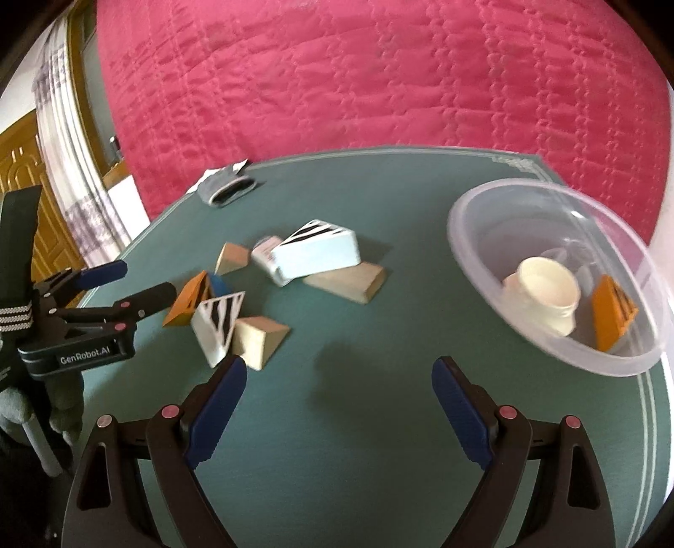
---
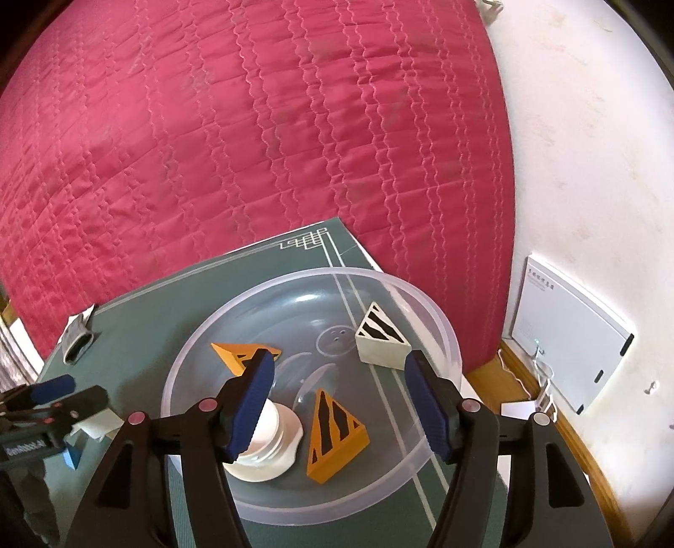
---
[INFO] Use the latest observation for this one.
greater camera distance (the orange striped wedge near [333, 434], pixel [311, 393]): Pixel [311, 393].
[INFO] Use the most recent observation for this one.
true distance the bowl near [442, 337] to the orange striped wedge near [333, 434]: 9.2 centimeters.
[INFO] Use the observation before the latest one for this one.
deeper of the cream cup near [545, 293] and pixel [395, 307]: Pixel [395, 307].
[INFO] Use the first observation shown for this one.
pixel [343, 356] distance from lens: 15.8 centimeters.
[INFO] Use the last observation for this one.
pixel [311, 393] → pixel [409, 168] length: 46.6 centimeters.
